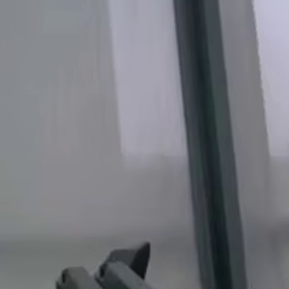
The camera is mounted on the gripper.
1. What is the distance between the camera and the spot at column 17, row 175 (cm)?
114.6 cm
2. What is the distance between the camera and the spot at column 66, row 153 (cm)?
107.1 cm
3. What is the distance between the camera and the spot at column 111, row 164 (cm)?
100.8 cm
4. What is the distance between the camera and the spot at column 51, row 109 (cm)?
108.9 cm
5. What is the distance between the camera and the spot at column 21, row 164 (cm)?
114.1 cm
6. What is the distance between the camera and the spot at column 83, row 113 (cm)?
104.4 cm
